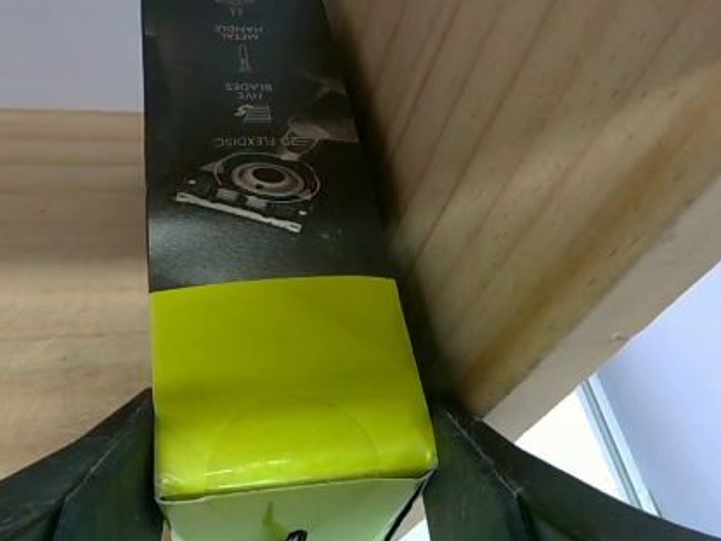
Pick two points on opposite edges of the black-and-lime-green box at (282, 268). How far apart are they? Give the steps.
True size ~ 5.1 cm
Endpoints: (150, 273), (389, 265)
Size in the image = sqrt((389 - 150)**2 + (273 - 265)**2) = 239 px
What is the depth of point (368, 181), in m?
0.163
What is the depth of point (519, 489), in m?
0.089
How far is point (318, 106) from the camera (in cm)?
17.5
